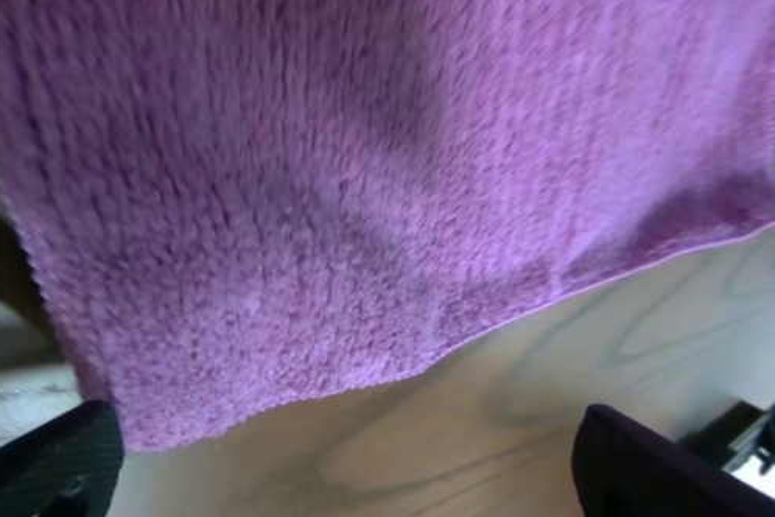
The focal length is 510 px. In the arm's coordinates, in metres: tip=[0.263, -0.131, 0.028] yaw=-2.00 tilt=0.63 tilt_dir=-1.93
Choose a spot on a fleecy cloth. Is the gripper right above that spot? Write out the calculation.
Fleecy cloth: pixel (330, 162)
Spot straight below the gripper: (270, 360)
Error right in the image ≈ 0.024 m
Error up in the image ≈ 0.039 m
Image right, in the arm's axes = (cos(yaw), sin(yaw)) = (cos(-2.00), sin(-2.00)) = (-0.416, -0.909)
Image up, in the arm's axes = (-sin(yaw), cos(yaw)) = (0.909, -0.416)
Move = error right × image right + error up × image up = 0.024 × (-0.416, -0.909) + 0.039 × (0.909, -0.416) = (0.025, -0.038) m
Target = tip + move = (0.263, -0.131) + (0.025, -0.038) = (0.288, -0.169) m
Length of the move = √(0.025² + (-0.038)²) = 0.045 m
Lined up (within 0.02 m)? 0.045 ≥ 0.02, so no
